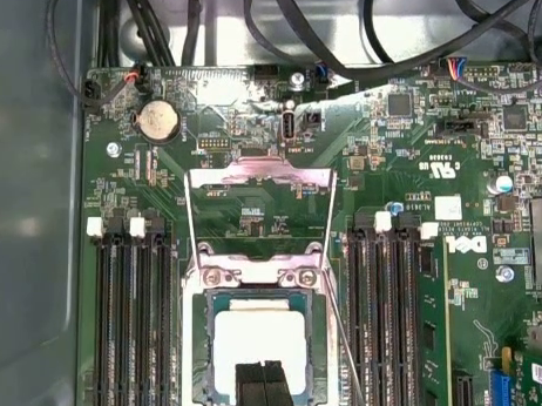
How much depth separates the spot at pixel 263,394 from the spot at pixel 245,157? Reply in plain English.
The spot at pixel 245,157 is farther from the camera than the spot at pixel 263,394 by 0.103m.

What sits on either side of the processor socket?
There is a group of long, dark memory slots on each side of the socket.

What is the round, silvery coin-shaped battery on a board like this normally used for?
It normally keeps the clock running and the settings saved while the power is off.

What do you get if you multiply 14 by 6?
Multiplying 14 by 6 gives 84.

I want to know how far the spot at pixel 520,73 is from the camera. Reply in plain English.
The scene depth at the spot at pixel 520,73 is 0.246m.

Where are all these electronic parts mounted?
On a green circuit board inside a metal case

